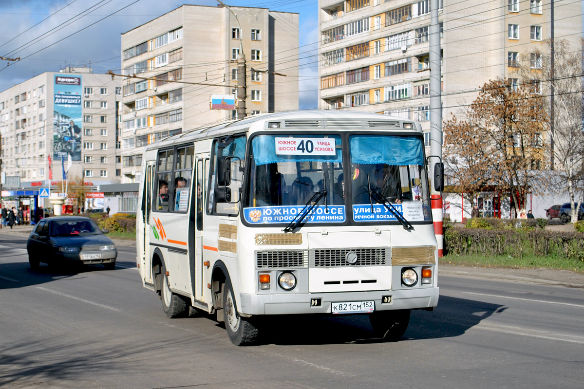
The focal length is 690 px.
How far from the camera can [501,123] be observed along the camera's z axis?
155 feet

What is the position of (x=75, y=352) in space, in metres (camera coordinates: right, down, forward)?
(-2.67, 1.95, 8.54)

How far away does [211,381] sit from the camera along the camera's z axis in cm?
681

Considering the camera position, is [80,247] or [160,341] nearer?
[160,341]

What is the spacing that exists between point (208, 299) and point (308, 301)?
203 cm

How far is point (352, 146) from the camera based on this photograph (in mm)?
8273

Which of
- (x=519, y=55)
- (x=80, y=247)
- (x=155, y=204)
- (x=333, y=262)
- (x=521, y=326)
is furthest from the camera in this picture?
(x=519, y=55)

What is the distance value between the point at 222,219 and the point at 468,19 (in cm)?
6116

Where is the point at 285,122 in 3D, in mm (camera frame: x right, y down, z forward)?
(-81, -846, 8164)

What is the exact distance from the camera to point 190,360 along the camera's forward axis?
791 cm

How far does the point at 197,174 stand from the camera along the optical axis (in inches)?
390

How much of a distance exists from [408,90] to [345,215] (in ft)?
194

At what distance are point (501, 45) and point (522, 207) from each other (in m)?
22.7

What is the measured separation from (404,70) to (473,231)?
148 feet

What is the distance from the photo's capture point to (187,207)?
10.2m

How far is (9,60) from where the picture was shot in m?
29.9

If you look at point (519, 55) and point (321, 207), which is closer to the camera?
point (321, 207)

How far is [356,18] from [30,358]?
67182 mm

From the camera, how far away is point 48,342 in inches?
363

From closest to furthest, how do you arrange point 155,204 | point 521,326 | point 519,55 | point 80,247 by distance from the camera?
point 521,326 < point 155,204 < point 80,247 < point 519,55

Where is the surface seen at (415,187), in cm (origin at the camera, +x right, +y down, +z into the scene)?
(151, -8, 845)

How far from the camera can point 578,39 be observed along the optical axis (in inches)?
2699

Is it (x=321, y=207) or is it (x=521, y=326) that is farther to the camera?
(x=521, y=326)
